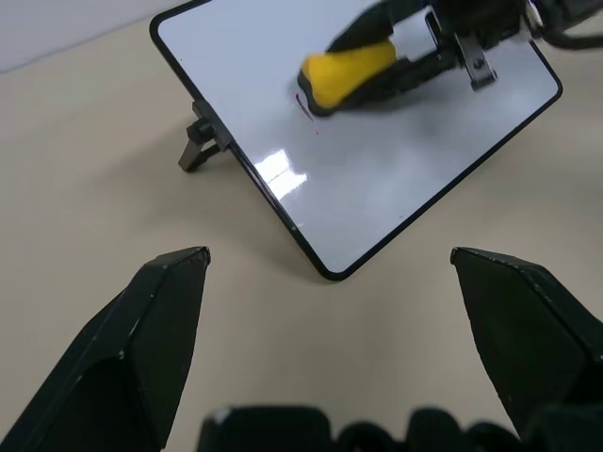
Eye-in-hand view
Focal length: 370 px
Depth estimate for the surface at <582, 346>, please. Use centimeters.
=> 6.0 centimeters
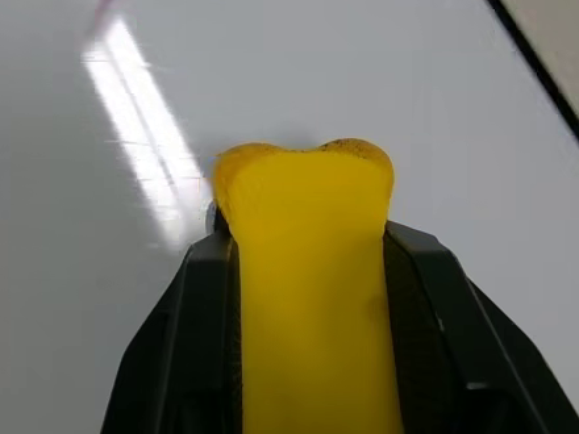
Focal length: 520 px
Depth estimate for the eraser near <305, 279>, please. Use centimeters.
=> 8.9 centimeters
